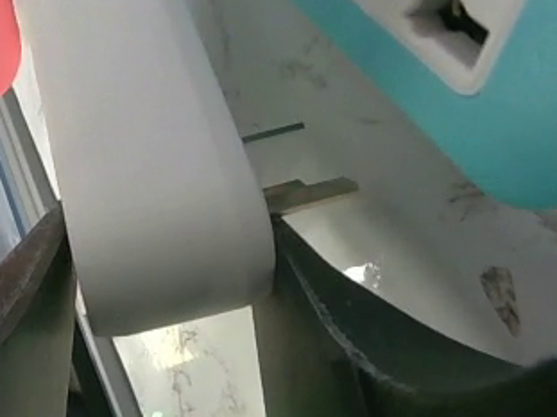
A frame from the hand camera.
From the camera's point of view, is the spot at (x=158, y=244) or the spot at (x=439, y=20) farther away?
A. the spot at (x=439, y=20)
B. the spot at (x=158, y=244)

B. the spot at (x=158, y=244)

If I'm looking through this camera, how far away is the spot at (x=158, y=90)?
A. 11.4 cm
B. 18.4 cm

A. 11.4 cm

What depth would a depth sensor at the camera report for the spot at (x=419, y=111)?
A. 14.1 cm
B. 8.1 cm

B. 8.1 cm

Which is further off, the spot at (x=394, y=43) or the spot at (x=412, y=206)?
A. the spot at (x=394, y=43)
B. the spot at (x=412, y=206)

B. the spot at (x=412, y=206)

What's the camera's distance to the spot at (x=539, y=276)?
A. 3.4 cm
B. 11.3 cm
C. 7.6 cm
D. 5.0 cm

B. 11.3 cm

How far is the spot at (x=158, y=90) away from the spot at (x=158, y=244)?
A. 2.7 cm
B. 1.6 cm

A. 2.7 cm

